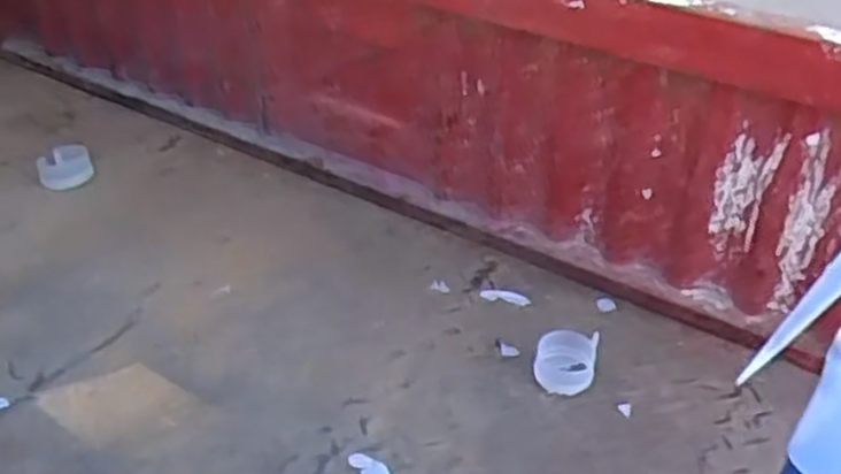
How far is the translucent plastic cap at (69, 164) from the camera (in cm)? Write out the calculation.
Endpoints: (36, 167), (94, 167)
Actual size ≈ 6.8 cm
Apparent size = 94 − 36 = 58 px
Focal length ≈ 890 px
Depth = focal length × actual size ÷ apparent size = 890 × 6.8 ÷ 58 = 104.3 cm
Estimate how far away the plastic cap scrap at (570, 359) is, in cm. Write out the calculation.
Endpoints: (533, 363), (595, 363)
Actual size ≈ 6.1 cm
Apparent size = 595 − 533 = 62 px
Depth = focal length × actual size ÷ apparent size = 890 × 6.1 ÷ 62 = 87.6 cm
